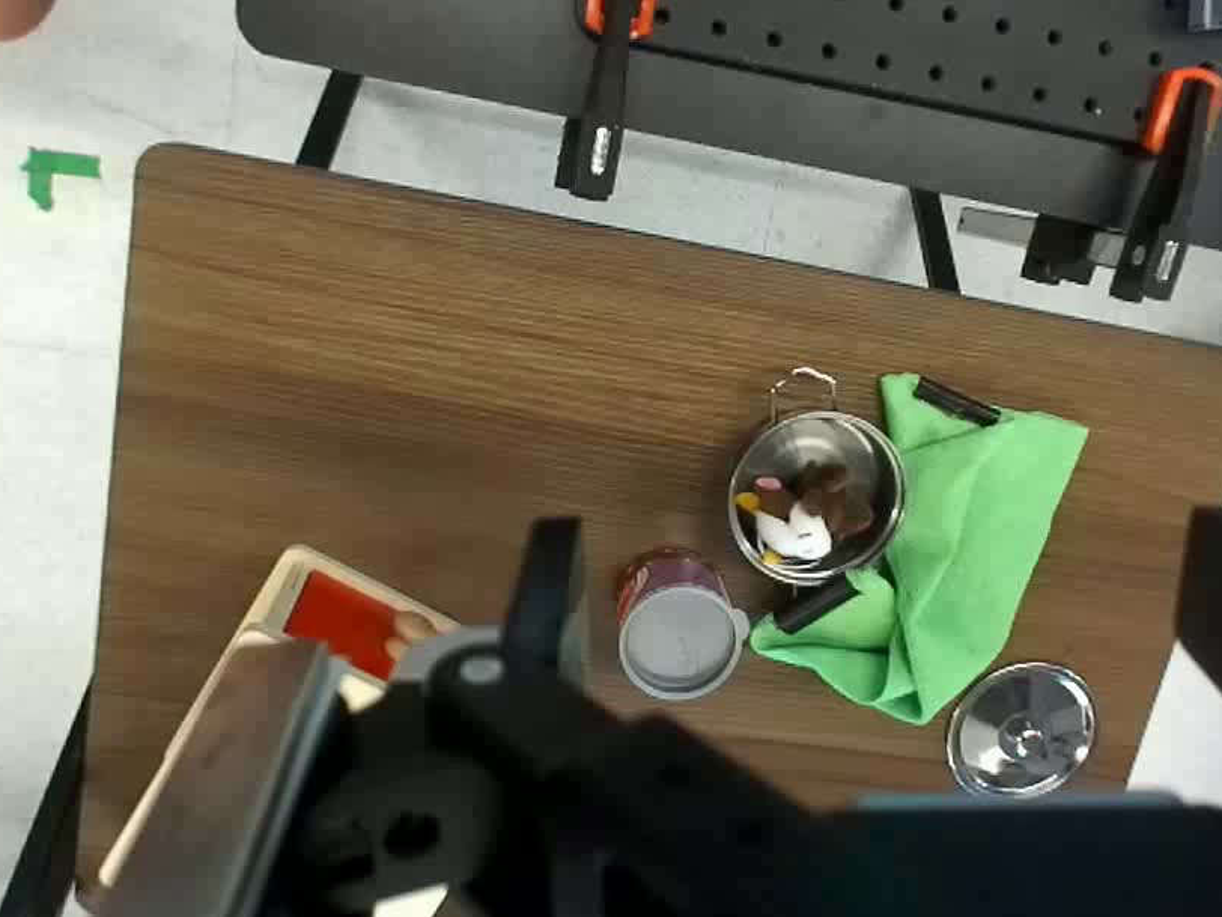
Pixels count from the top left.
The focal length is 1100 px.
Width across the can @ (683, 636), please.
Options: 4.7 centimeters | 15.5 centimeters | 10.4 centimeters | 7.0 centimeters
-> 7.0 centimeters
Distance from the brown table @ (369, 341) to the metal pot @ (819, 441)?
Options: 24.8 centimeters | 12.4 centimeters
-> 24.8 centimeters
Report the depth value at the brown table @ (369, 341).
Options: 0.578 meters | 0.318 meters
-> 0.578 meters
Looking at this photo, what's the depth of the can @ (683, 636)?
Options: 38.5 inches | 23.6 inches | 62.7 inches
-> 23.6 inches
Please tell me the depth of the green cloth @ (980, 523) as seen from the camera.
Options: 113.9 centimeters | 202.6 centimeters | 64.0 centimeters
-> 64.0 centimeters
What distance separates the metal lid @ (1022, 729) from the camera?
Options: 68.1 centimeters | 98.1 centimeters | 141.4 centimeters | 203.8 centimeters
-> 68.1 centimeters
